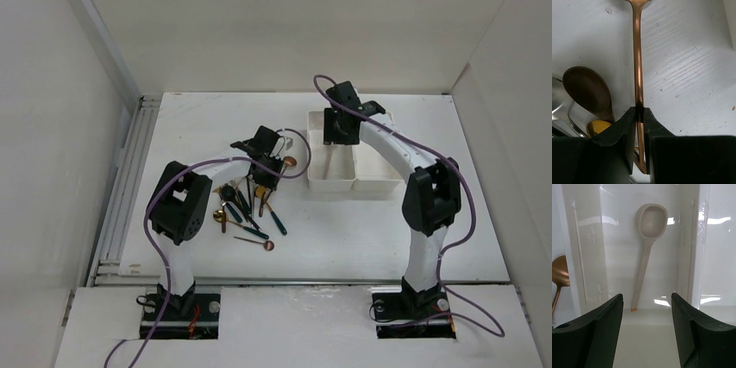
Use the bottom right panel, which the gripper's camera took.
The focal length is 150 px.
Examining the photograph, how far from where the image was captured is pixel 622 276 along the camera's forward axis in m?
0.26

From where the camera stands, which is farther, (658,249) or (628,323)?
(628,323)

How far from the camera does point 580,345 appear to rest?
0.206ft

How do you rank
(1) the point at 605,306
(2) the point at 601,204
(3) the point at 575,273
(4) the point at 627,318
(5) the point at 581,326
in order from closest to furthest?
(5) the point at 581,326 → (1) the point at 605,306 → (3) the point at 575,273 → (2) the point at 601,204 → (4) the point at 627,318

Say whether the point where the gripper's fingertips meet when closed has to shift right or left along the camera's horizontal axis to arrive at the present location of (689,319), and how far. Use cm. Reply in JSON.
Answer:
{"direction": "right", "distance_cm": 2.1}

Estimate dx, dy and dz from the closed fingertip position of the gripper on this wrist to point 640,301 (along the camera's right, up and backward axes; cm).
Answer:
(-0.9, -2.4, -11.9)

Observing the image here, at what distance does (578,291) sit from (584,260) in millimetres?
38

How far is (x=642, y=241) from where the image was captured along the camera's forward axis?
23.9cm

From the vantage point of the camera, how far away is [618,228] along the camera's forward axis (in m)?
0.24

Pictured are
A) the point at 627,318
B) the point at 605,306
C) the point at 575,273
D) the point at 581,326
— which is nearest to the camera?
the point at 581,326

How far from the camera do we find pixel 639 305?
271 millimetres

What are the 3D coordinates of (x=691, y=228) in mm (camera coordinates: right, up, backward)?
(51, 50, -158)

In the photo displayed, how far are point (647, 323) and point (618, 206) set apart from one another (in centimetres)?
20.4

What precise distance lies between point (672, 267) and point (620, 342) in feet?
0.49

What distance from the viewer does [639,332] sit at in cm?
26.9

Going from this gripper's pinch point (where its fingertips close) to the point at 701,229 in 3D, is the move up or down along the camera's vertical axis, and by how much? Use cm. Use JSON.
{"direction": "up", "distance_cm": 6.6}

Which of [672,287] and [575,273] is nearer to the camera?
[575,273]

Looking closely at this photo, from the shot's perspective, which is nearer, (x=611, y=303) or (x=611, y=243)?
(x=611, y=303)

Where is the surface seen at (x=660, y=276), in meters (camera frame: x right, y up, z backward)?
(0.029, -0.001, -0.253)

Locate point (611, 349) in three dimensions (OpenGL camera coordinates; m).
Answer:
(-0.022, -0.051, -0.106)

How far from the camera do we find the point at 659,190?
21.8 centimetres

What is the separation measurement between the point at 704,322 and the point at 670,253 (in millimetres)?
178

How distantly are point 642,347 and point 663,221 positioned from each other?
19.9 cm

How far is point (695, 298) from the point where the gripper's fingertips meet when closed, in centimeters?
5.6

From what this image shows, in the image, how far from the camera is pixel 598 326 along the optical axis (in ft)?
0.27

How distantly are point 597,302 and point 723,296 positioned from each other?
210 mm

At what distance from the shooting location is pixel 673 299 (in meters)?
0.13
